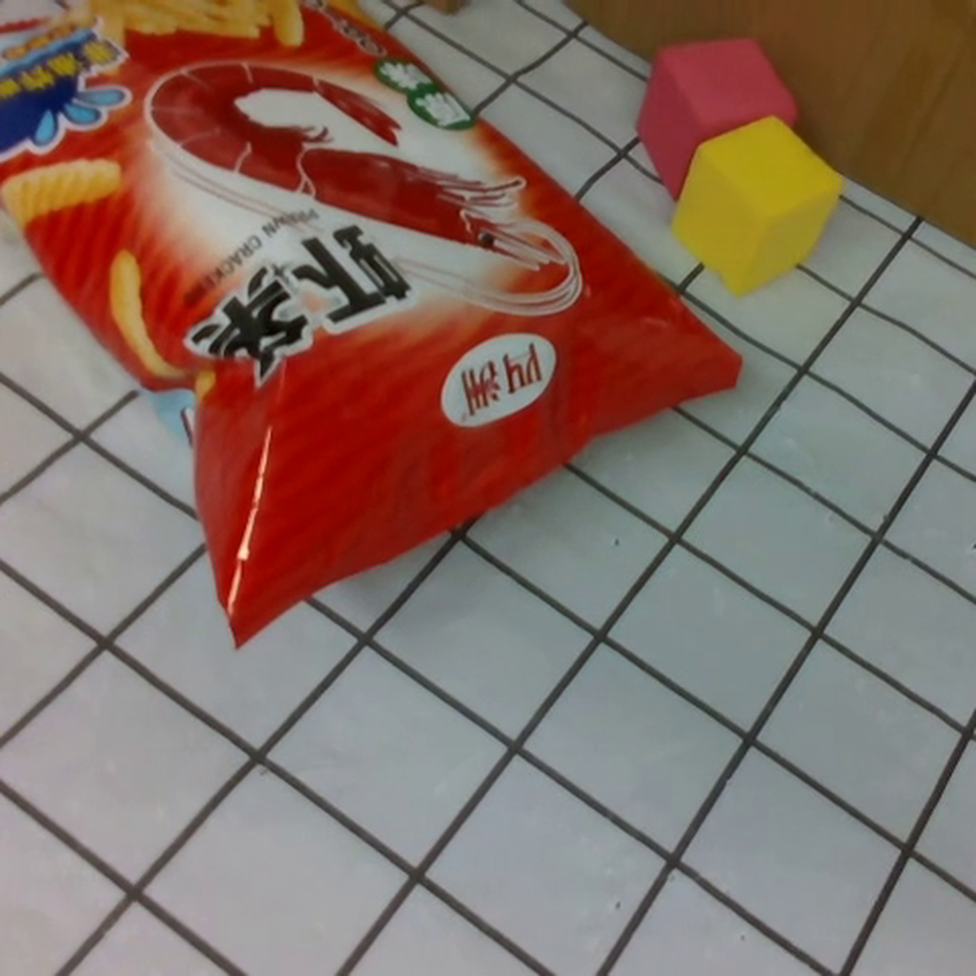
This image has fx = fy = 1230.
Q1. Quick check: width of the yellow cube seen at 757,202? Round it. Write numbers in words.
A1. Five centimetres

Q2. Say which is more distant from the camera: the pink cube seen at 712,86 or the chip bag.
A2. The pink cube

